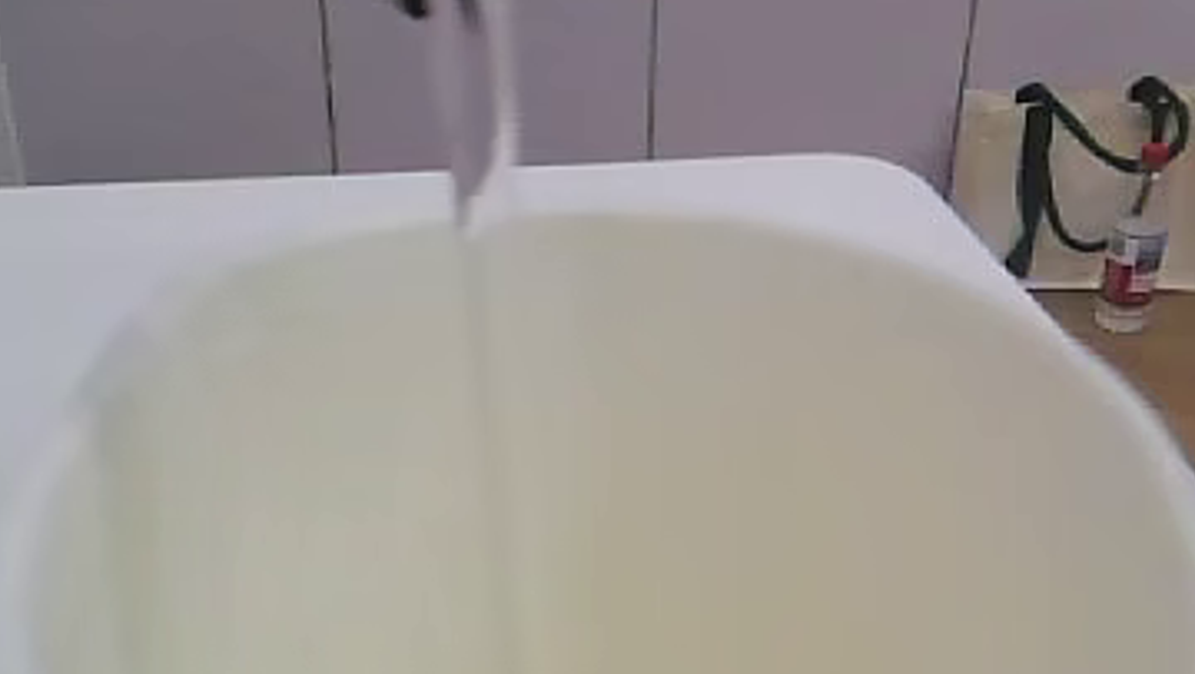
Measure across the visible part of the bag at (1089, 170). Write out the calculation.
True size ≈ 26.2 cm
Edge pixels: (1087, 288), (1092, 92)
Size in the image = √((1092 − 1087)² + (288 − 92)²) = 196 px
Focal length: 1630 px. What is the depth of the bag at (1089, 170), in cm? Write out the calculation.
Depth = focal length × true size / size in the image = 1630 × 26.2 / 196 = 217.9 cm
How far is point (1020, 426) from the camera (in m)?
0.105
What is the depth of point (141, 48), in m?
1.961
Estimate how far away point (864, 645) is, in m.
0.119
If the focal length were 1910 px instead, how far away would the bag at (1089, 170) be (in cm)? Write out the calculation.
Depth = focal length × true size / size in the image = 1910 × 26.2 / 196 = 255.3 cm
